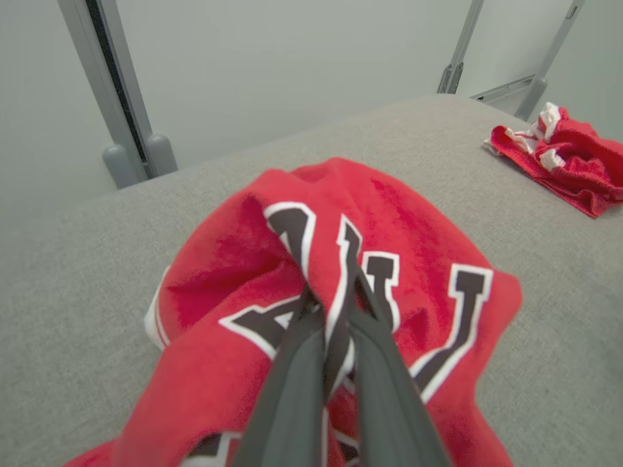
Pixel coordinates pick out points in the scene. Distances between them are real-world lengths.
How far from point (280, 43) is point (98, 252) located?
0.547m

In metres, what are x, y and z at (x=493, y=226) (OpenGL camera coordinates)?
(0.189, 0.007, -0.313)

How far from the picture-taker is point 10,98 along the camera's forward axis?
0.446 m

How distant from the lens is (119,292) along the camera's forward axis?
222 millimetres

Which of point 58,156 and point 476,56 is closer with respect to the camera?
point 58,156

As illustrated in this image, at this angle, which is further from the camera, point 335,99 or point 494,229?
point 335,99

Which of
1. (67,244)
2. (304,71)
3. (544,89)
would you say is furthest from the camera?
(544,89)

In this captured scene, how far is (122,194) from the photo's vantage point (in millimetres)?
312

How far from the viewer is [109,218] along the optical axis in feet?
0.925

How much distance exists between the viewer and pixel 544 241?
30.5cm

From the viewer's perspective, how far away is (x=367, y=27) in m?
0.731

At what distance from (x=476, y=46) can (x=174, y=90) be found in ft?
3.266

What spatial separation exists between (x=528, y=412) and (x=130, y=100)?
0.660 meters

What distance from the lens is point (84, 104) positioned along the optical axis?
0.504 m

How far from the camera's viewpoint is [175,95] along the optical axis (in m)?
0.574

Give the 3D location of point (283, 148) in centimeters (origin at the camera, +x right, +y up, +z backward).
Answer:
(-3.3, 10.2, -39.1)

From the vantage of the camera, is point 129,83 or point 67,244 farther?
point 129,83

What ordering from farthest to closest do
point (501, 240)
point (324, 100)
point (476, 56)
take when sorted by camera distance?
point (476, 56)
point (324, 100)
point (501, 240)

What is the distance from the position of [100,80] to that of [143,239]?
379 millimetres

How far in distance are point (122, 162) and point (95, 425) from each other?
517 mm

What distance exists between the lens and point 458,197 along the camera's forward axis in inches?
13.46

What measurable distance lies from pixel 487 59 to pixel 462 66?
17.7cm

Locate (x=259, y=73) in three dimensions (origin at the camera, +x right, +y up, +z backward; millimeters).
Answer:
(-100, 311, -641)
